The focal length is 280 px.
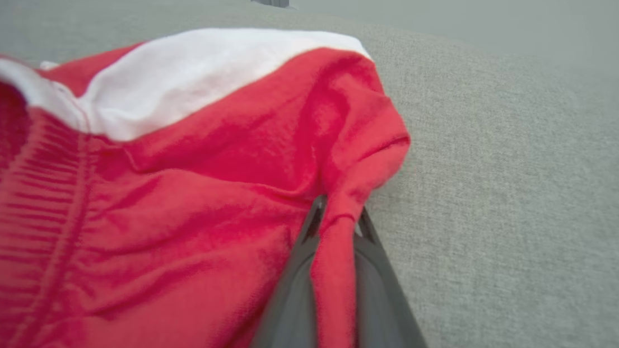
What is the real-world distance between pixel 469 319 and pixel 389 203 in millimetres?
53

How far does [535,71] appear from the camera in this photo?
20.5 cm

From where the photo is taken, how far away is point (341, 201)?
0.087m

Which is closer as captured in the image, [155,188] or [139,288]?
[139,288]

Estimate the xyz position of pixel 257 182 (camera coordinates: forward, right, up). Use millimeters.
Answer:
(119, -22, -4)

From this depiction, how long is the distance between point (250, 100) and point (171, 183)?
48 mm

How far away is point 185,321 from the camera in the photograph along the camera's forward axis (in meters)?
0.088

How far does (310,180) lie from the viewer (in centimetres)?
11.4

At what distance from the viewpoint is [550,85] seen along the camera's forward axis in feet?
0.636

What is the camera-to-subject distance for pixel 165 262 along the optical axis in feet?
0.332

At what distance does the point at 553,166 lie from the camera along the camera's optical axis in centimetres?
14.1

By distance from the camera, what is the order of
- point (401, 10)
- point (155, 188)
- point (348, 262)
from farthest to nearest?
point (401, 10) > point (155, 188) > point (348, 262)

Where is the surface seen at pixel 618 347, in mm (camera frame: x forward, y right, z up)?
(89, 116, -65)

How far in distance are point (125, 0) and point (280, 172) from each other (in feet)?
0.744

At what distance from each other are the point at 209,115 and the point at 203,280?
0.067m

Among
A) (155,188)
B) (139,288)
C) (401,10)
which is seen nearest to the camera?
(139,288)

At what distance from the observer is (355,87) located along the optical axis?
0.119m

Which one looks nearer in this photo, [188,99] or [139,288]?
[139,288]

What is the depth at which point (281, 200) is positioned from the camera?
11.4 centimetres

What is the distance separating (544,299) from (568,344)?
1.7cm

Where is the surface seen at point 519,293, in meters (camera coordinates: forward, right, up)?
(0.100, 0.081, -0.047)

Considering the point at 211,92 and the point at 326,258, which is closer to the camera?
the point at 326,258
